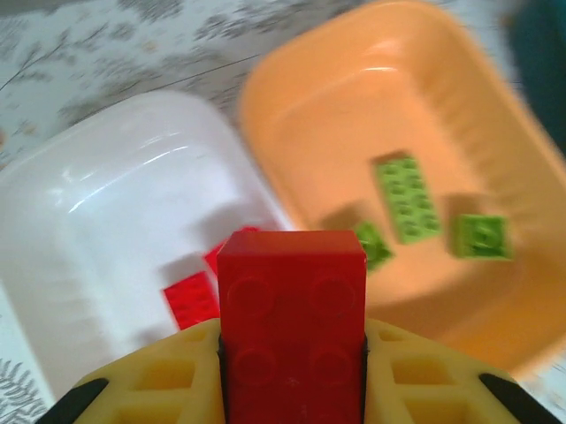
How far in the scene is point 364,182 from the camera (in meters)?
0.270

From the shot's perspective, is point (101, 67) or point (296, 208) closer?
point (296, 208)

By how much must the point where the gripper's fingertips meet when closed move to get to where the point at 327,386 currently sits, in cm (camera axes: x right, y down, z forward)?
(0.7, 0.4, -1.8)

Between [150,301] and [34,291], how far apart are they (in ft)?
0.237

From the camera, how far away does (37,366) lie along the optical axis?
19.1 centimetres

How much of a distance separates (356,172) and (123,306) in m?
0.204

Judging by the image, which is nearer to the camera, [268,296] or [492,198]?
[268,296]

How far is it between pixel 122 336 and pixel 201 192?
121 mm

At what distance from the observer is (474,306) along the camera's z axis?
0.842 feet

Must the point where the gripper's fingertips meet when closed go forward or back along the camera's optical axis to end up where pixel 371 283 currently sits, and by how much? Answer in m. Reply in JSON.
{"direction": "forward", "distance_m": 0.164}

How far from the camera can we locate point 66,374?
20.7cm

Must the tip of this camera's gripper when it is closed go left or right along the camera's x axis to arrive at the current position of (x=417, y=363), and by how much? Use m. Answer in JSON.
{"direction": "right", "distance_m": 0.025}

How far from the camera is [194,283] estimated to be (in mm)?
236

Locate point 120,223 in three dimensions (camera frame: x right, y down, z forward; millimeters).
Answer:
(-126, 9, 261)

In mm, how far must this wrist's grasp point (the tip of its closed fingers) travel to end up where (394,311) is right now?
183

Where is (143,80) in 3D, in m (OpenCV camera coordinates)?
(-0.118, -0.110, 0.284)

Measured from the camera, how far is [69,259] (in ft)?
0.806

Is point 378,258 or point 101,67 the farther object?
point 101,67

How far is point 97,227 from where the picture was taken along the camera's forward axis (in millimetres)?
259

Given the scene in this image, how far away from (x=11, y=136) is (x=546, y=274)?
0.420 m

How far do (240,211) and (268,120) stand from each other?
73 mm

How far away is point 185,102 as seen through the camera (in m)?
0.213

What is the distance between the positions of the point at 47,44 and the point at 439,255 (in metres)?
0.365

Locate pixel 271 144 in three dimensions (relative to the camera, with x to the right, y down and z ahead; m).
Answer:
(-0.011, -0.053, 0.270)

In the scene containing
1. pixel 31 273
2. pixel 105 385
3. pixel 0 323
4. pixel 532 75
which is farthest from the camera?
pixel 532 75

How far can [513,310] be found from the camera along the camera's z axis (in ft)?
0.790

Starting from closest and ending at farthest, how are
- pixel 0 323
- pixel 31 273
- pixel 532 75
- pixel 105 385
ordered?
pixel 105 385, pixel 31 273, pixel 0 323, pixel 532 75
